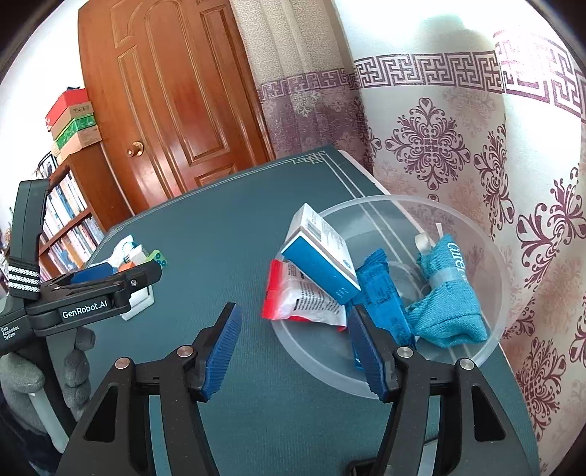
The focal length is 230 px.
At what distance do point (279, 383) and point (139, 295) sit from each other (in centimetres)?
22.6

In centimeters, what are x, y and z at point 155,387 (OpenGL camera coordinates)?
(-5.0, -5.1, -5.9)

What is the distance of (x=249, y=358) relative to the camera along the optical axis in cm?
18.3

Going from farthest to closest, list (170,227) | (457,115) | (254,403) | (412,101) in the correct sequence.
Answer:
(170,227) > (412,101) > (457,115) > (254,403)

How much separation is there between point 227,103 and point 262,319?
873 mm

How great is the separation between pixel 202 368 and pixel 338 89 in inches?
22.82

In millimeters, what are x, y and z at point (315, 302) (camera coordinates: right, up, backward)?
(17, -42, -169)

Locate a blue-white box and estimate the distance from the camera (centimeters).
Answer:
[322,256], 15.0 centimeters

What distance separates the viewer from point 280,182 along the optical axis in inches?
17.69

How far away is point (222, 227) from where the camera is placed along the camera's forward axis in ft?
1.224

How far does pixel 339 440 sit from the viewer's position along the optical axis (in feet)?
0.369

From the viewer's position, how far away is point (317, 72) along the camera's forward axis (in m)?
0.419

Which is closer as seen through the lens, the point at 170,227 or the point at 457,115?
the point at 457,115

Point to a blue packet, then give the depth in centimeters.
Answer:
(381, 293), 16.1 centimeters

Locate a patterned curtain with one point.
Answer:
(476, 147)

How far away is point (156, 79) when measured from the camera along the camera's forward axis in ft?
1.997

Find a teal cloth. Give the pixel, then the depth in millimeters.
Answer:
(447, 300), 130 millimeters

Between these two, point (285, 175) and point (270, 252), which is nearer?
point (270, 252)

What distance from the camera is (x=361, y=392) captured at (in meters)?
0.111

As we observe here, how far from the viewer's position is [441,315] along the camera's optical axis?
0.418 feet

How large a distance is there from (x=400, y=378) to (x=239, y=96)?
0.971 metres

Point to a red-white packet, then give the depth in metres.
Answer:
(296, 300), 0.165 metres

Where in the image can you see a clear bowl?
[472,227]
